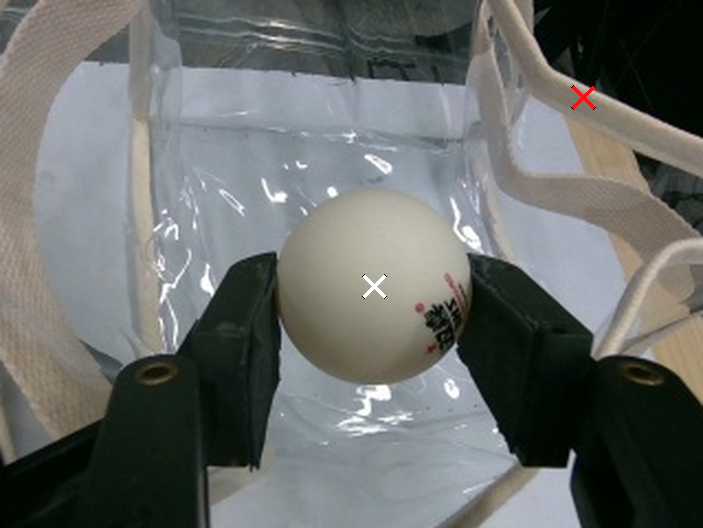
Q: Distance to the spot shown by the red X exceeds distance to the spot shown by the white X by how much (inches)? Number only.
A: 3.0
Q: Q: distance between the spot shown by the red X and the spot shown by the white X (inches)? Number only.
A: 4.6
